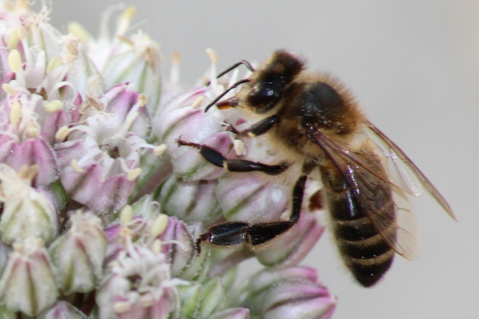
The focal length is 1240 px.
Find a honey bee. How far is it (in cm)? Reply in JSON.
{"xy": [335, 157], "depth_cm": 6.3}
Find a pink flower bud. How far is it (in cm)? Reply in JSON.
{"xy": [136, 293], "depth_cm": 5.5}
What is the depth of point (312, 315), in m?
0.064
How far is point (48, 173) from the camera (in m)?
0.058
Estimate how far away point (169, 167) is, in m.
0.064
